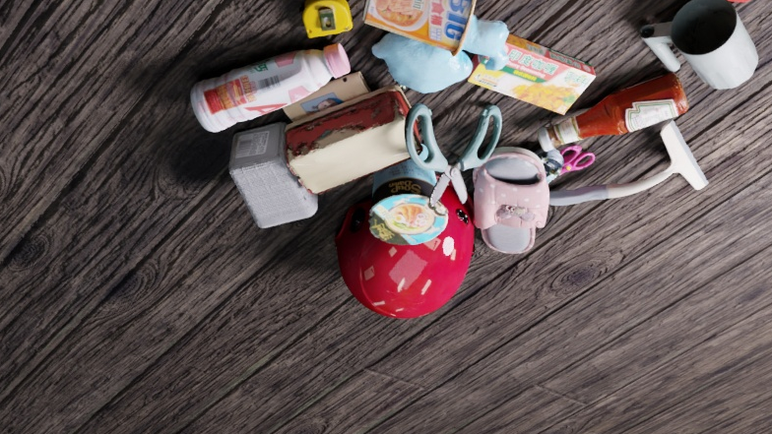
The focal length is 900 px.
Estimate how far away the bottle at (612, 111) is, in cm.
124.0
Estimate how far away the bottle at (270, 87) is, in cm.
113.5
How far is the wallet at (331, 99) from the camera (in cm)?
120.4
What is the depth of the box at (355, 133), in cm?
118.2
